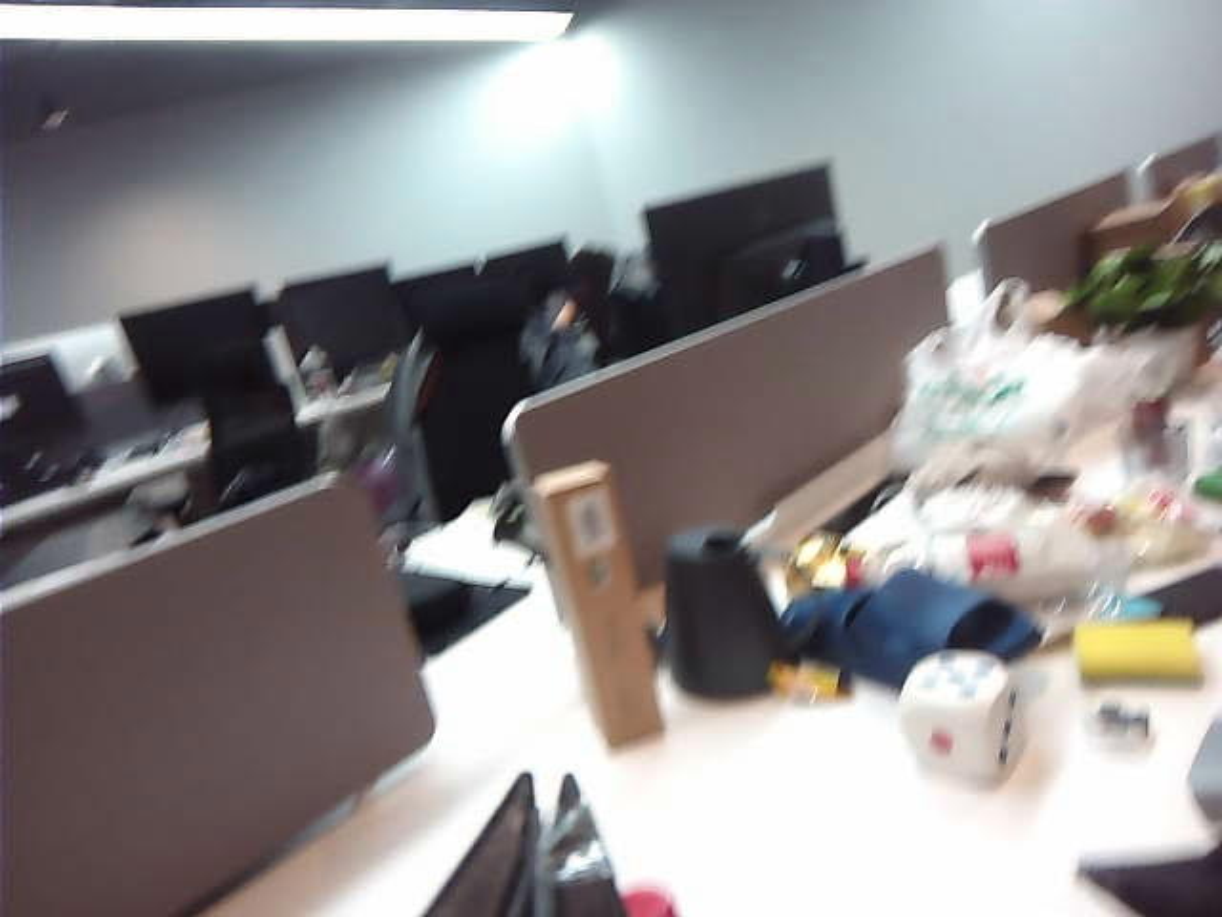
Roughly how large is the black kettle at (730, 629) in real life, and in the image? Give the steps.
Actual size ≈ 18.5 cm
Edges: (730, 532), (730, 702)
Size in pixels = 702 − 532 = 170 px
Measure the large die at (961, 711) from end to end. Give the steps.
Actual size ≈ 11.1 cm
Edges: (961, 650), (961, 782)
Size in pixels = 782 − 650 = 132 px
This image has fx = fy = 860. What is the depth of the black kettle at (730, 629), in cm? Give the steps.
Distance from the camera = focal length × actual size ÷ size in pixels = 860 × 18.5 ÷ 170 = 93.6 cm
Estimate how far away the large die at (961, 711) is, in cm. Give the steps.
Distance from the camera = focal length × actual size ÷ size in pixels = 860 × 11.1 ÷ 132 = 72.3 cm
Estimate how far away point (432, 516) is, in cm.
232.5
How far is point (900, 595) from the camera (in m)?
0.884
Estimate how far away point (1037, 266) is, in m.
2.034
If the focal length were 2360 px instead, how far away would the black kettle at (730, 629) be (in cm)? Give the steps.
Distance from the camera = focal length × actual size ÷ size in pixels = 2360 × 18.5 ÷ 170 = 256.8 cm
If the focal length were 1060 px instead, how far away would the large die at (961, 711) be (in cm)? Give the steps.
Distance from the camera = focal length × actual size ÷ size in pixels = 1060 × 11.1 ÷ 132 = 89.1 cm
